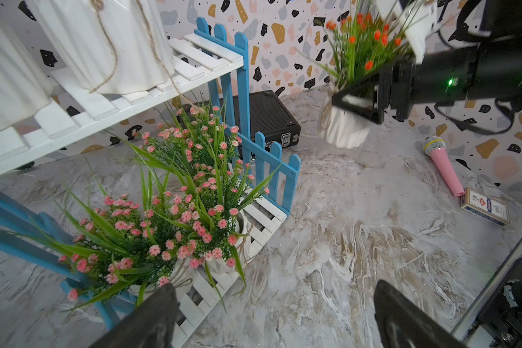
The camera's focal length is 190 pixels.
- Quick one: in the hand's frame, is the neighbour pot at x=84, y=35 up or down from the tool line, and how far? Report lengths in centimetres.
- Up: 11.3 centimeters.
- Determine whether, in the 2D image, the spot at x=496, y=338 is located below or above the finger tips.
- Below.
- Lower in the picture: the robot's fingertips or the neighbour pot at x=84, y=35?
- The robot's fingertips.
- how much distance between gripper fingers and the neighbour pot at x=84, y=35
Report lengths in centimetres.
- 21.4 centimeters.
